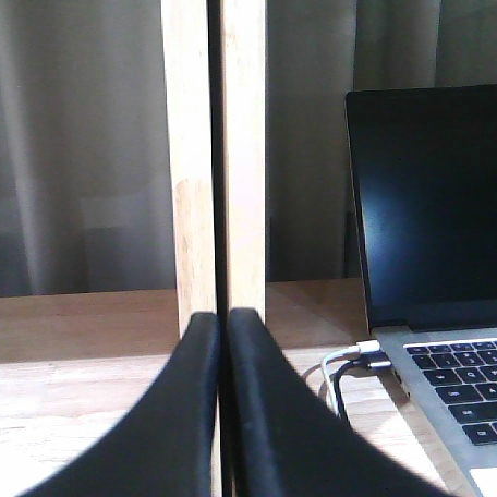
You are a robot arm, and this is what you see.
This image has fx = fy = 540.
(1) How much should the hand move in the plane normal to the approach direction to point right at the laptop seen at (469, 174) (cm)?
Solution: It's 22.4 centimetres to the right and 7.5 centimetres down.
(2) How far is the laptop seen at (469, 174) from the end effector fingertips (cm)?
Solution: The gap is 42.7 centimetres.
